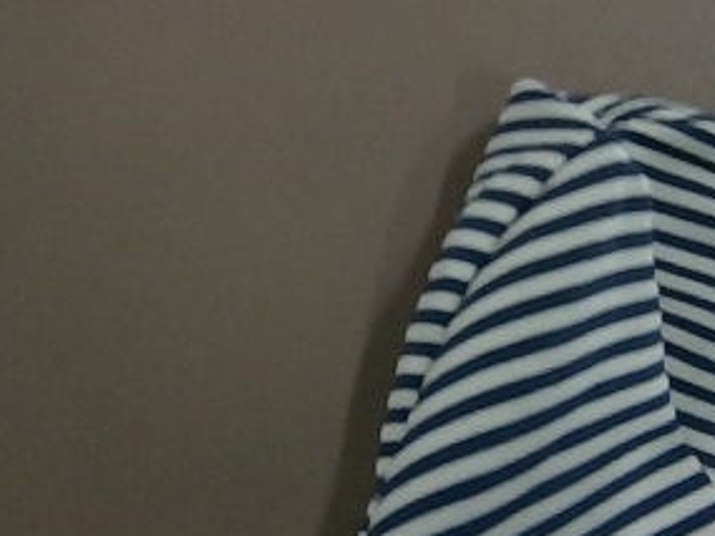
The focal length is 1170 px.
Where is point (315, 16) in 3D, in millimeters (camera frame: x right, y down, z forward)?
(-8, -52, 238)

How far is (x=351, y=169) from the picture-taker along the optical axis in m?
0.227

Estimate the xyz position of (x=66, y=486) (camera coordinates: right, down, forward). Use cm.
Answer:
(-4.9, 3.7, 20.1)

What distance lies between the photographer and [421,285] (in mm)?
222

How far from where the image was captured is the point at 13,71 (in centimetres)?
22.7

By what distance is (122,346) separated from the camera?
0.211 metres

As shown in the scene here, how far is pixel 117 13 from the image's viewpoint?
23.4 cm

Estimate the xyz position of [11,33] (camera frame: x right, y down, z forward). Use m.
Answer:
(-0.068, -0.046, 0.230)

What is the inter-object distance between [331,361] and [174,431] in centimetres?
3.0

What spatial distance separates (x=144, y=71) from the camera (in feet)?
0.754

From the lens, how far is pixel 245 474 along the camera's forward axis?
0.674 ft

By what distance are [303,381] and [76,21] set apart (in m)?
0.086

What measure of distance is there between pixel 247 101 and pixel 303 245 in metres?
0.032

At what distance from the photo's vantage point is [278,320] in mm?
215

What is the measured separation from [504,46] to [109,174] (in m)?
0.084

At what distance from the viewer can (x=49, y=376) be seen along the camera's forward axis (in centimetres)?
20.8
